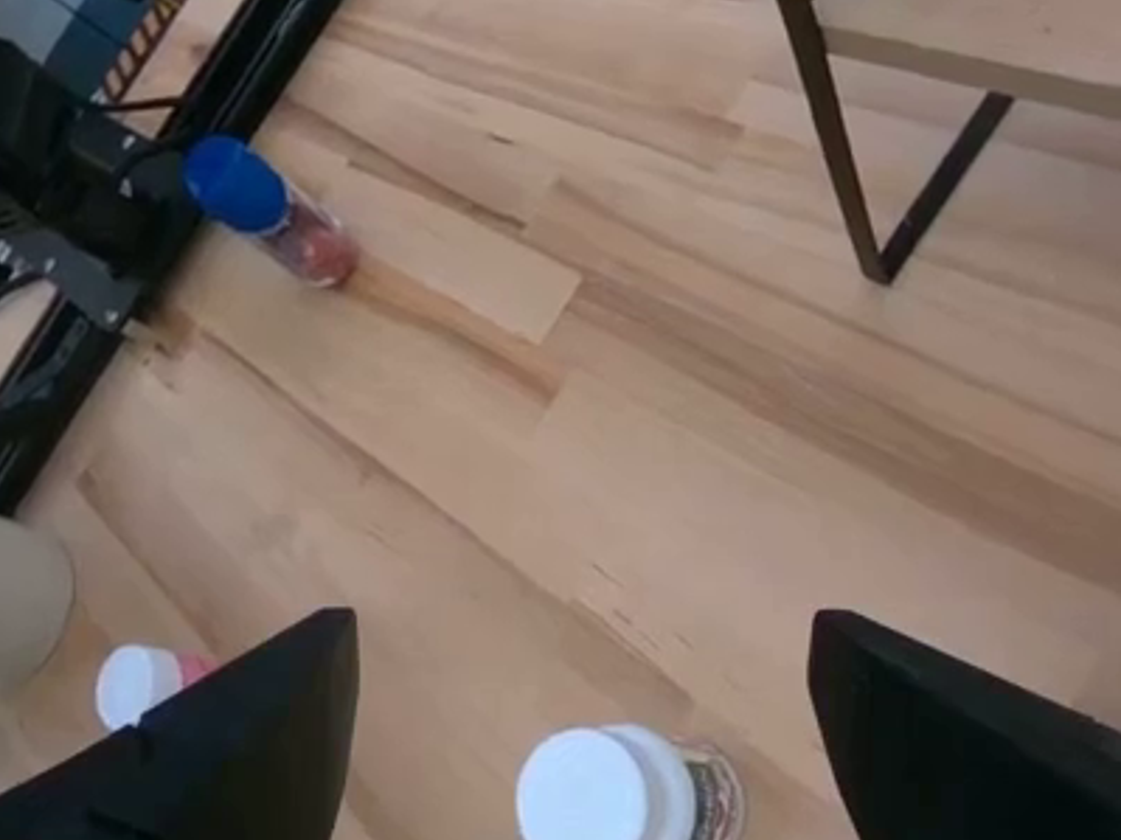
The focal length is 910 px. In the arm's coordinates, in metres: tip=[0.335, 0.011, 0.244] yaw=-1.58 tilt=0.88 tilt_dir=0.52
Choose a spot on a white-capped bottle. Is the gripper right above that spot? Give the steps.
White-capped bottle: at (625, 807)
Spot straight below the gripper: (928, 772)
Error right in the picture ≈ -0.071 m
Error up in the picture ≈ -0.013 m
Picture right, in the arm's axes = (cos(yaw), sin(yaw)) = (cos(-1.58), sin(-1.58)) = (-0.009, -1.000)
Picture up, in the arm's axes = (-sin(yaw), cos(yaw)) = (1.000, -0.009)
Move = error right × picture right + error up × picture up = -0.071 × (-0.009, -1.000) + (-0.013) × (1.000, -0.009) = (-0.012, 0.071) m
New position = tip + move = (0.335, 0.011) + (-0.012, 0.071) = (0.323, 0.082) m
Length of the move = √((-0.012)² + 0.071²) = 0.072 m
Lined up (within 0.02 m)? 0.072 ≥ 0.02, so no
